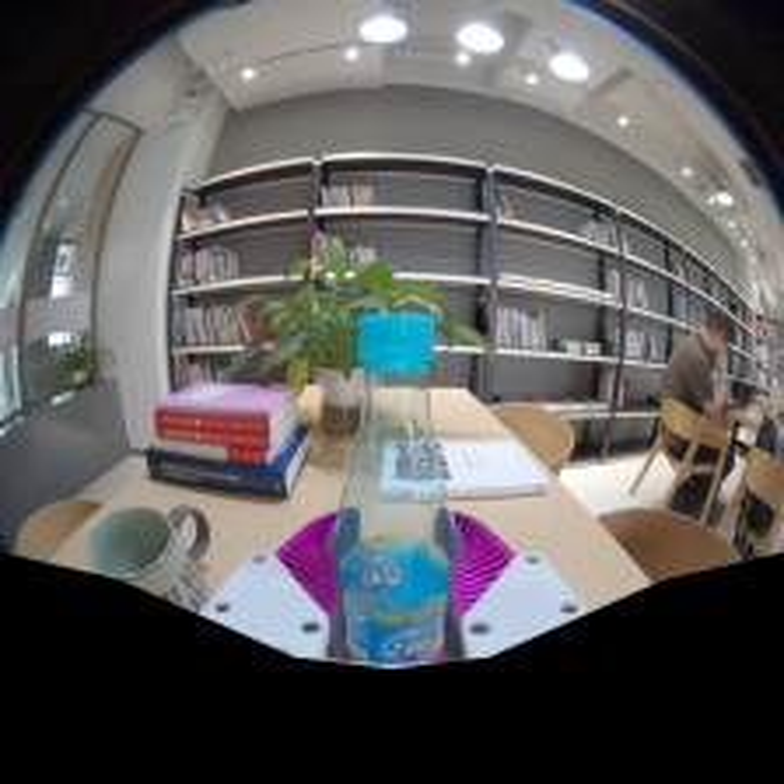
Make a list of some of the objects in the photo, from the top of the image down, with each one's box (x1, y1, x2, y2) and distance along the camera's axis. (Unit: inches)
green potted plant: [228, 245, 494, 430]; 18.1 in
red book: [154, 382, 298, 434]; 14.5 in
wooden chair: [490, 402, 574, 476]; 31.8 in
dark blue book: [147, 427, 312, 497]; 14.1 in
red book: [158, 427, 270, 452]; 14.3 in
red book: [154, 438, 280, 466]; 14.3 in
white open book: [382, 441, 550, 500]; 17.6 in

